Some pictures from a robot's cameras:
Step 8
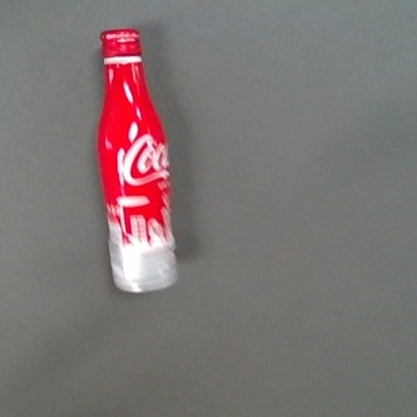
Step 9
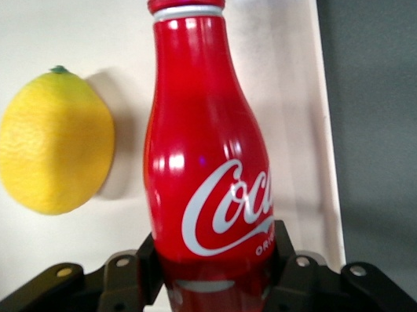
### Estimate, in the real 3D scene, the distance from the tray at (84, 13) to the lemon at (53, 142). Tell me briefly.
They're about 9.3 cm apart.

